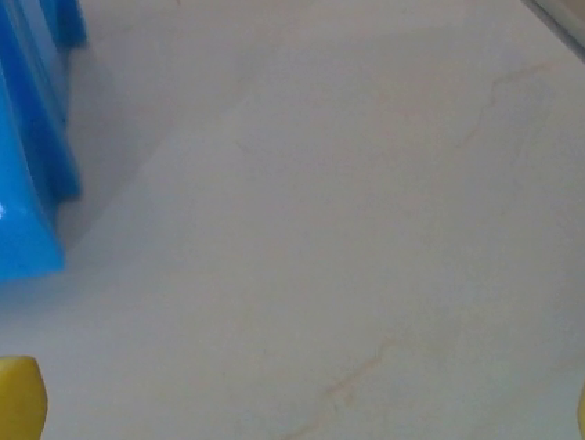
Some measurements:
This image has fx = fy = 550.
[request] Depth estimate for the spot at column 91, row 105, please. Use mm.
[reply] 303
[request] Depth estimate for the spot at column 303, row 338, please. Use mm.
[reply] 209
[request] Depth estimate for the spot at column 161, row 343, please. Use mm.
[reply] 209
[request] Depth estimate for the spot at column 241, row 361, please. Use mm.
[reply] 204
